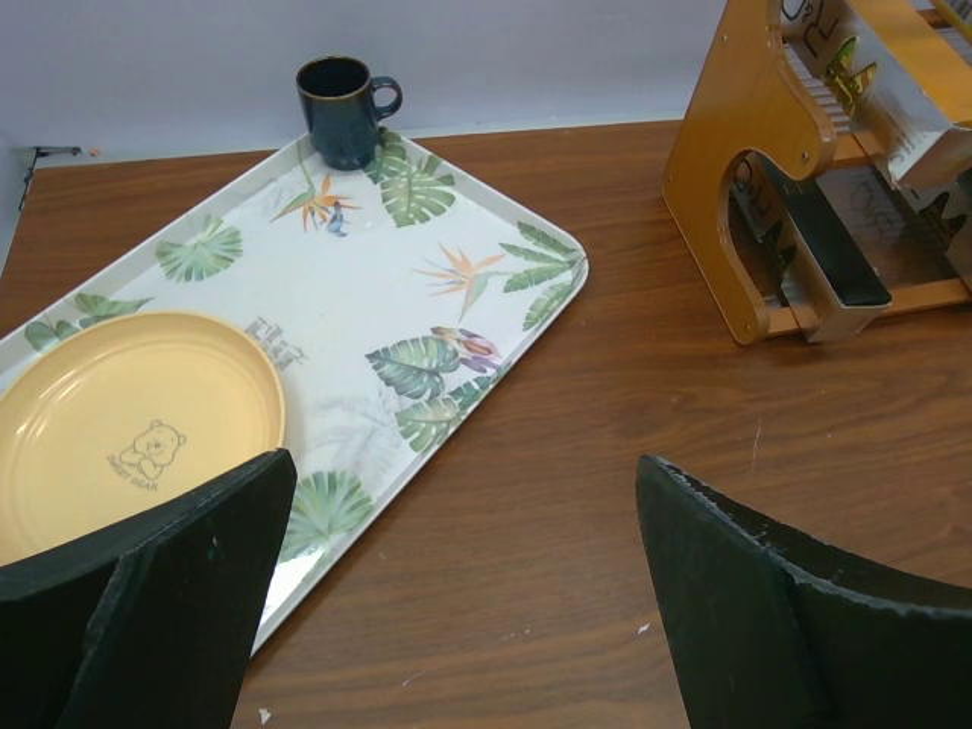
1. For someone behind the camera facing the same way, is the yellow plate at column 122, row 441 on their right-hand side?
no
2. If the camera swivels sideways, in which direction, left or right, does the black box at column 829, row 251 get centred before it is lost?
right
